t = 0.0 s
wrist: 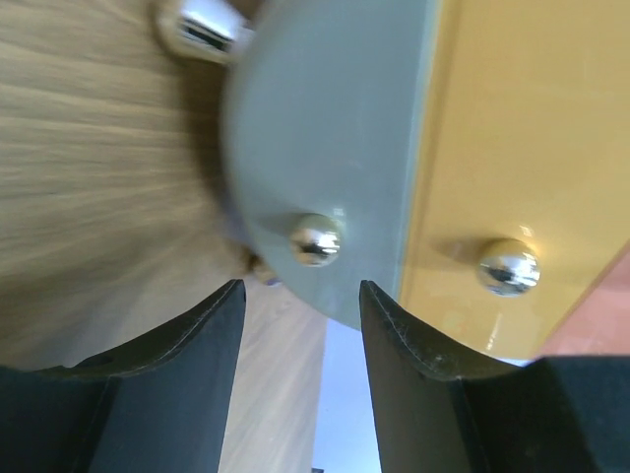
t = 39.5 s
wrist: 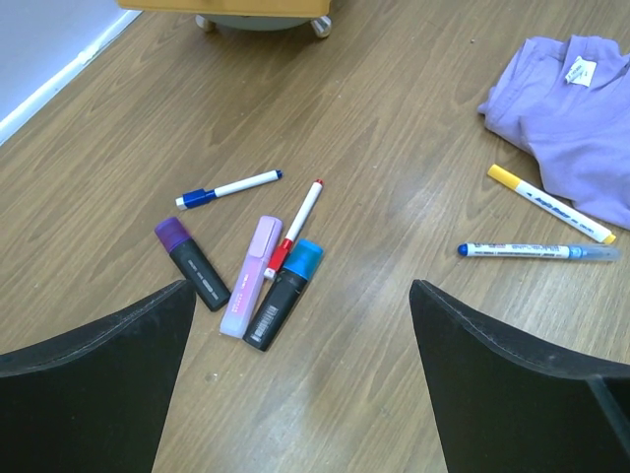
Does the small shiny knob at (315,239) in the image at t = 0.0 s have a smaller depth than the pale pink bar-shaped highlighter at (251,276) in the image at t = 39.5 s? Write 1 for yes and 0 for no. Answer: 1
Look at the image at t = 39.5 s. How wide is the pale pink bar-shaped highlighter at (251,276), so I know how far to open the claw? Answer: 0.023 meters
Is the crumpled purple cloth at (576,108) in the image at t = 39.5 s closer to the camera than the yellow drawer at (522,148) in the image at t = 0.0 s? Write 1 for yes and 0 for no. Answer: 0
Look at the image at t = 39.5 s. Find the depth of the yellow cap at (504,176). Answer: 0.370 meters
